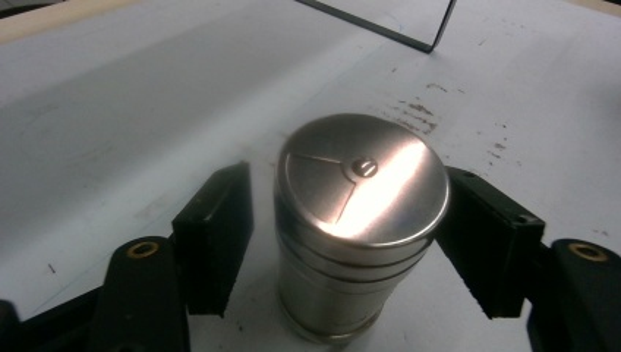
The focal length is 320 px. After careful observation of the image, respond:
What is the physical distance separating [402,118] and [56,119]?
0.210 meters

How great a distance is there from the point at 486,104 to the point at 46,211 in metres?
0.270

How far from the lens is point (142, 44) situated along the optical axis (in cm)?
24.2

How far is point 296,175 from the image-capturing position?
0.062m

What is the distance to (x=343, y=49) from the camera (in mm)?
260

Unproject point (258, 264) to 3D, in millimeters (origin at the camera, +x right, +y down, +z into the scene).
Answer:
(-23, 38, 139)

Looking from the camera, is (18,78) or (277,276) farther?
(18,78)

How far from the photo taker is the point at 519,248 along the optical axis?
0.067 meters

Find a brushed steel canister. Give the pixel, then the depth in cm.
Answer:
(359, 220), 5.6 cm

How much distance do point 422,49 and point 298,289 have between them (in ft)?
0.822

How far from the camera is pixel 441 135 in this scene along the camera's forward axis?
20.1 centimetres

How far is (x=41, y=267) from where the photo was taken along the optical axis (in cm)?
13.0

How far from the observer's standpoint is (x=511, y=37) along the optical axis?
0.298 metres

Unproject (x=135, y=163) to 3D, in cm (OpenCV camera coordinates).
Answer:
(-9.3, -0.7, 16.8)

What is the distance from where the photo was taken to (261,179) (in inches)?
6.62

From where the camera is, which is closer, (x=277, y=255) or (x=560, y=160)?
(x=277, y=255)

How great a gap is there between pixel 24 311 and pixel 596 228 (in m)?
0.262

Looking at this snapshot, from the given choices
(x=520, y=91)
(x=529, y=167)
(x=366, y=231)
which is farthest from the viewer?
(x=520, y=91)
